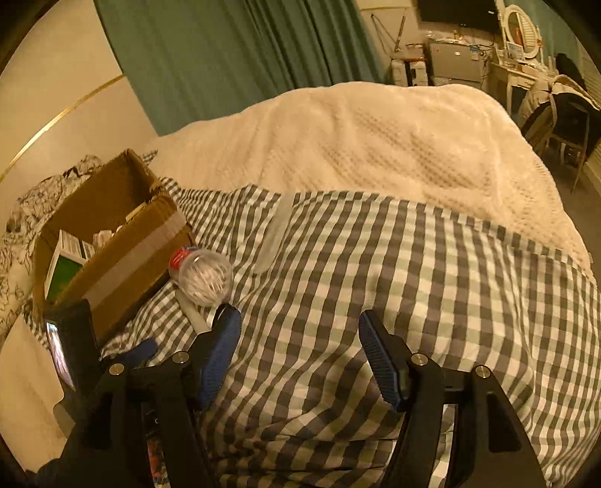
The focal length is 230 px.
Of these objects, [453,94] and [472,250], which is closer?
[472,250]

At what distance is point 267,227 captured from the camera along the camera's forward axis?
290mm

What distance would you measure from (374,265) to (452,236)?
78mm

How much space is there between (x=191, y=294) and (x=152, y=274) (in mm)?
82

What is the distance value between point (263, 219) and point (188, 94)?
1390 millimetres

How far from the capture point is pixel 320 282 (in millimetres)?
173

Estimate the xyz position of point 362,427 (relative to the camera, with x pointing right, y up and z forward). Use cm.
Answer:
(3.2, -9.6, 9.1)

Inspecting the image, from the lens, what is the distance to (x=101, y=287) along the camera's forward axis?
208mm

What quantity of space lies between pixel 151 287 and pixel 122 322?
7.9 centimetres

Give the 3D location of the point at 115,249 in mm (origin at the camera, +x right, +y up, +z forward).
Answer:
(-214, -4, 209)

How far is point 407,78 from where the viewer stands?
1.247m

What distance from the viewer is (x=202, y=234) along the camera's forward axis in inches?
14.39

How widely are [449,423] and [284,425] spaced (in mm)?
97

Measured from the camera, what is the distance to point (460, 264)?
5.46 inches

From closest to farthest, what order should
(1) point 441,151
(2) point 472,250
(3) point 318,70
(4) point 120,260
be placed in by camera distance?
(2) point 472,250, (4) point 120,260, (1) point 441,151, (3) point 318,70

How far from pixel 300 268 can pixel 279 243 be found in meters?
0.069

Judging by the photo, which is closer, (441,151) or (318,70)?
(441,151)

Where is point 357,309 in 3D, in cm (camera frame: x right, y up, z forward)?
(3.8, -4.4, 15.1)

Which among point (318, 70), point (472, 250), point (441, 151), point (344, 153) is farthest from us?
point (318, 70)

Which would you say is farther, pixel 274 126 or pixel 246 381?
pixel 274 126

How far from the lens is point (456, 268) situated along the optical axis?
0.137 meters

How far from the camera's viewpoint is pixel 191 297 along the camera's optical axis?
9.79 inches

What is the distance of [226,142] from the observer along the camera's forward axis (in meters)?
0.520
